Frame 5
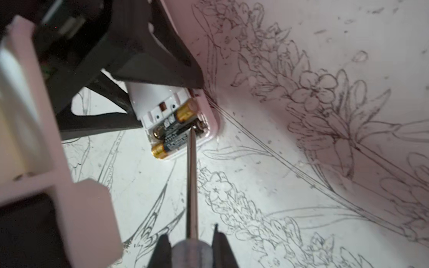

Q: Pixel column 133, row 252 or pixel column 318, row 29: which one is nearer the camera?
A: pixel column 318, row 29
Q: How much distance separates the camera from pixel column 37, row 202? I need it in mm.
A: 77
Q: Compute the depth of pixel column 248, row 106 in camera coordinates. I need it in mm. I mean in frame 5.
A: 167
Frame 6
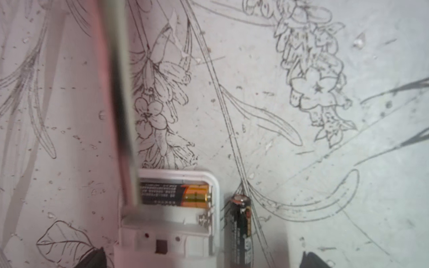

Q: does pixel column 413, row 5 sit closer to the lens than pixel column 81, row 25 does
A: Yes.
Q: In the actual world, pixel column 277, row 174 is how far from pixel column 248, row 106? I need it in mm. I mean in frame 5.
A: 42
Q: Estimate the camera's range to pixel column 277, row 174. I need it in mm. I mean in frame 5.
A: 164
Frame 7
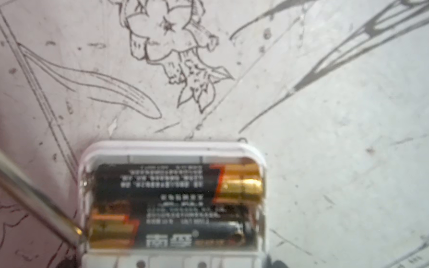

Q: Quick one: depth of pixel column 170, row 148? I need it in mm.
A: 92
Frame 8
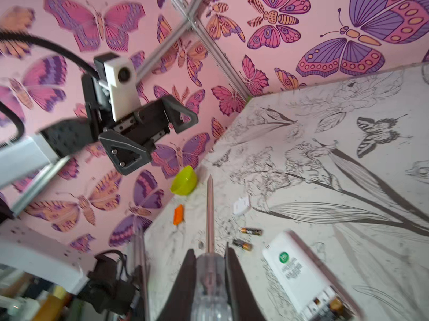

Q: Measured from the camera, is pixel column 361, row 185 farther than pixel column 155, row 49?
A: No.
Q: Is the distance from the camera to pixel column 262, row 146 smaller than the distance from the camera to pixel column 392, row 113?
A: No.
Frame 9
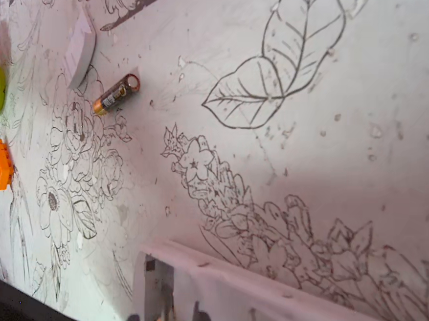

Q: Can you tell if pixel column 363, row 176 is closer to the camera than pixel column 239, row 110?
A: Yes.
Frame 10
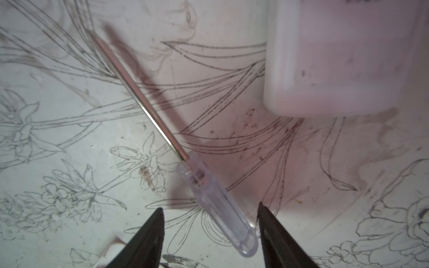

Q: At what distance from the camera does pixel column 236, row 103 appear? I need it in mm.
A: 81
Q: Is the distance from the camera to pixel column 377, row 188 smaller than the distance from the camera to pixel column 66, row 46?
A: No.
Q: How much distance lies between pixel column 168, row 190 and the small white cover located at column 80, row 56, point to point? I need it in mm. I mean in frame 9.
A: 122
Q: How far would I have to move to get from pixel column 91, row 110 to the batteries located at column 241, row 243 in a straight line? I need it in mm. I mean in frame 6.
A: 105
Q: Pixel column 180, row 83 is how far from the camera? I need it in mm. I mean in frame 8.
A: 738
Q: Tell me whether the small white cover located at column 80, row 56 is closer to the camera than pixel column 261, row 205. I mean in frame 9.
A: No.
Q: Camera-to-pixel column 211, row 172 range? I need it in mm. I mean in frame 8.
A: 638
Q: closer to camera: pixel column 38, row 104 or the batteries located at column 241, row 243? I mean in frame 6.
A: batteries located at column 241, row 243
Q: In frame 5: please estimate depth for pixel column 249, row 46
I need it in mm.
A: 162
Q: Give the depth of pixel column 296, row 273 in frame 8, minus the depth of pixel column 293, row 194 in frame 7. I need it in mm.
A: 151
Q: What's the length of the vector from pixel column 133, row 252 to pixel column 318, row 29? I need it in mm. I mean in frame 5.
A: 207
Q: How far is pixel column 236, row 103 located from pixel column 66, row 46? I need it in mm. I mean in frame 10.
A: 87
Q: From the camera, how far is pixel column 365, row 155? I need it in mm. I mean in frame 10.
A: 89
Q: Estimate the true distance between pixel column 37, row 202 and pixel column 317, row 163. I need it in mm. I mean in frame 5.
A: 134
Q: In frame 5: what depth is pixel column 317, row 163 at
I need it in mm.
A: 154
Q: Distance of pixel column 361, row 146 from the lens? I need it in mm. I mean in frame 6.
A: 103
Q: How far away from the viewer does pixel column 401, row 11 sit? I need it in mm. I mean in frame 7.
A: 98
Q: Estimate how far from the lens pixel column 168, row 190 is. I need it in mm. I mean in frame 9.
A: 168
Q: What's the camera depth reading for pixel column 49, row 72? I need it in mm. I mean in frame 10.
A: 77
